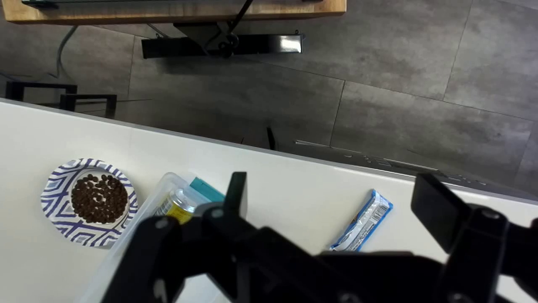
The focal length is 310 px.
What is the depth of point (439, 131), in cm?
144.1
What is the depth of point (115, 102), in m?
1.36
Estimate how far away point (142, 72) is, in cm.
134.5
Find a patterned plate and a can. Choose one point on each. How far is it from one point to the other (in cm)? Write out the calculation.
Patterned plate: pixel (88, 234), depth ≈ 52.4 cm
Can: pixel (178, 206), depth ≈ 48.3 cm
Gap across the image ≈ 17.3 cm
Depth gap = 52.4 − 48.3 = 4.1 cm
Distance = √(gap across the image² + depth gap²) = √(17.3² + 4.1²) = 17.8 cm
